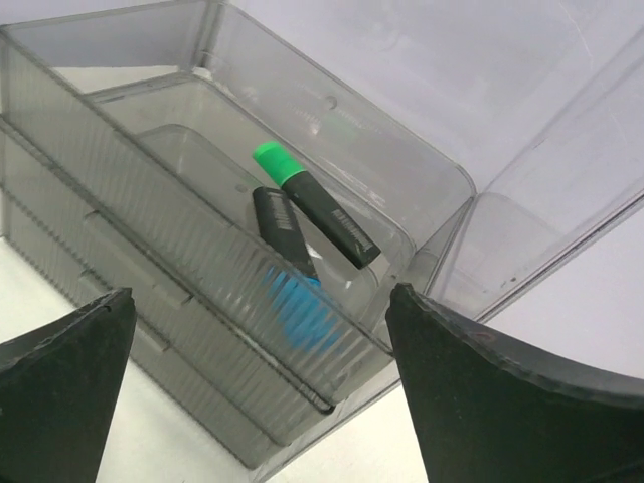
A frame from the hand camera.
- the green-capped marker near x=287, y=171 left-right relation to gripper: Right
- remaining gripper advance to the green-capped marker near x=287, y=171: 0.134 m
